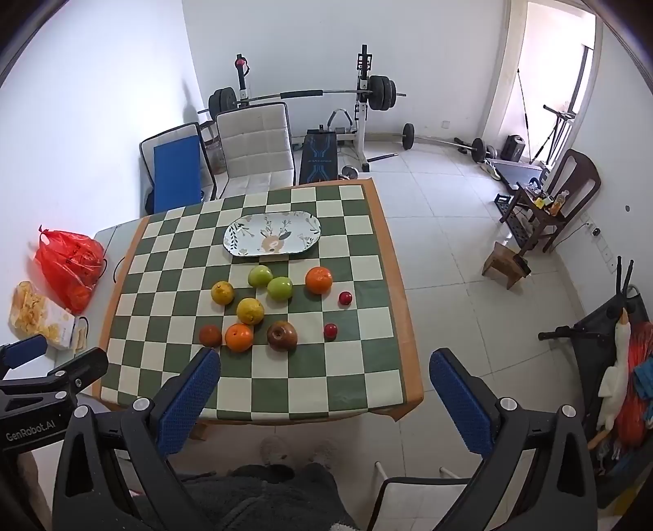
Question: The brown apple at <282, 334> vs the plate at <273, 233>: which is smaller in real life?
Answer: the brown apple

Question: Is the yellow lemon-like fruit at <250, 312> narrow enough to fit between gripper fingers opened all the way to 0.027 metres?
Answer: no

Question: the move from the plate at <273, 233> to the brown apple at <282, 334> in camera left/right, up/down, forward/back?
Answer: 0.060 metres to the right, then 0.238 metres down, then 0.202 metres back

